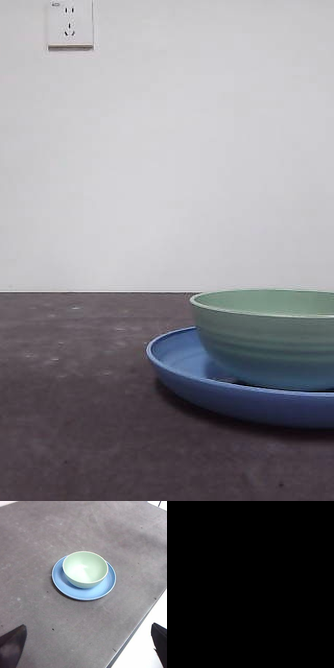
- Looking down the gripper's axis, how far ahead of the tips is the bowl at (85, 568)? Report lengths in cm.
- 44.1 centimetres in the pointing direction.
- From the jaws, how far left or right is the bowl at (85, 568)? Report lengths in cm.
- Approximately 1.6 centimetres to the left.
